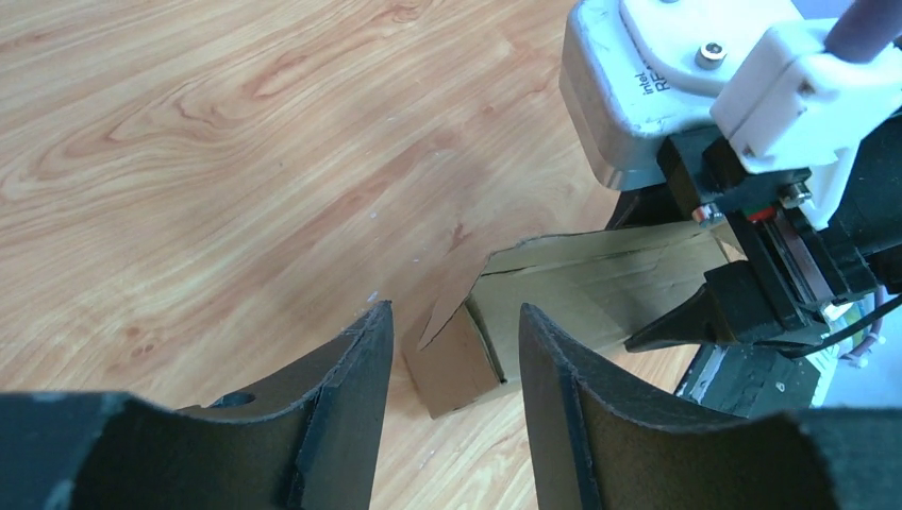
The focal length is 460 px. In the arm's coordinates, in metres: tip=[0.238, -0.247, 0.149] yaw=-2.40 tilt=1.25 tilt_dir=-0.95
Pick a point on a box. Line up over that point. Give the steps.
Box: pixel (605, 281)
Where the gripper would land: (374, 361)
Offset right in the picture ≈ 0.097 m
Offset up in the picture ≈ 0.035 m
Picture right, in the arm's axes = (cos(yaw), sin(yaw)) = (cos(-2.40), sin(-2.40)) = (-0.737, -0.675)
Picture up, in the arm's axes = (-sin(yaw), cos(yaw)) = (0.675, -0.737)
Move = offset right × picture right + offset up × picture up = 0.097 × (-0.737, -0.675) + 0.035 × (0.675, -0.737) = (-0.048, -0.091) m
Target = tip + move = (0.238, -0.247) + (-0.048, -0.091) = (0.190, -0.338) m
Distance to move = √((-0.048)² + (-0.091)²) = 0.103 m
Lined up before moving (within 0.02 m)? 0.103 ≥ 0.02, so no
